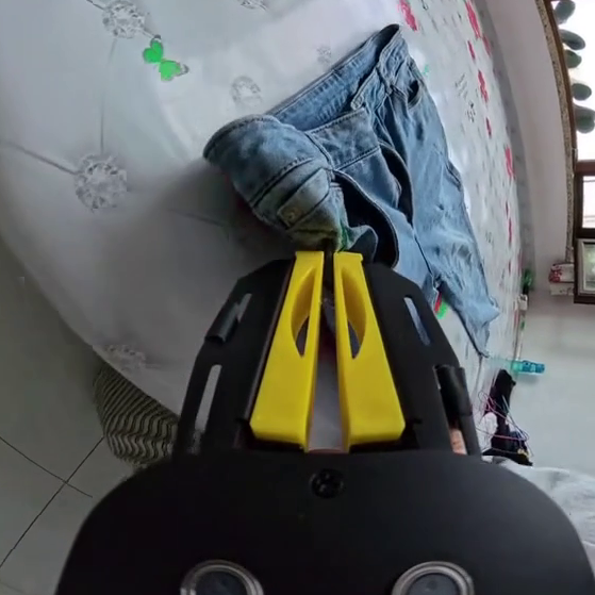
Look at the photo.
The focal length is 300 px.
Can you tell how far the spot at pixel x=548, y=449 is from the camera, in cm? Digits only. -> 131.0
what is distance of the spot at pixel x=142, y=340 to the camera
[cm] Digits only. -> 19.4
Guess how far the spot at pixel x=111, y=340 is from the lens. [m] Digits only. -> 0.181
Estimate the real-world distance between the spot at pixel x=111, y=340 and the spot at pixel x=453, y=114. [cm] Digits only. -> 78.9
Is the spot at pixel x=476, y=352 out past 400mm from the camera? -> Yep
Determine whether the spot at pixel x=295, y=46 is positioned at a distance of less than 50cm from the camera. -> Yep
